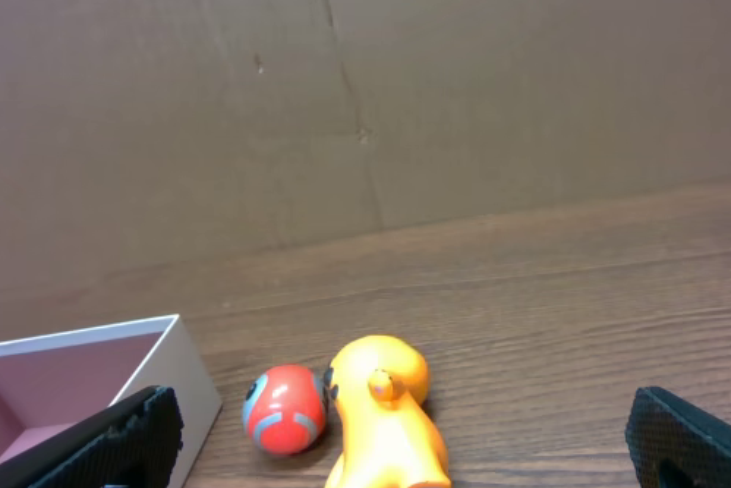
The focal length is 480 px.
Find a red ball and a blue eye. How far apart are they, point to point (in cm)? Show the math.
Red ball: pixel (286, 399), depth ≈ 31.1 cm
Blue eye: pixel (260, 384), depth ≈ 32.0 cm
Difference across the image ≈ 2.1 cm
Depth difference = 32.0 − 31.1 = 0.9 cm
Total distance = √(difference across the image² + depth difference²) = √(2.1² + 0.9²) = 2.3 cm
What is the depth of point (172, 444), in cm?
9.3
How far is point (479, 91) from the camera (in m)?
0.560
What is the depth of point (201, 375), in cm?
37.3
